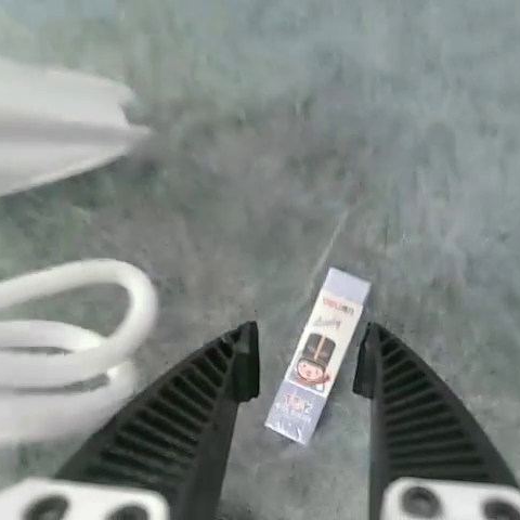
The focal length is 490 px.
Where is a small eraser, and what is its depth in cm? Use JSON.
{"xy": [307, 384], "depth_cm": 17.1}
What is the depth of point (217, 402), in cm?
10.4
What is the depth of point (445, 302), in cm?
18.6
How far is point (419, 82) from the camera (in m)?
0.203
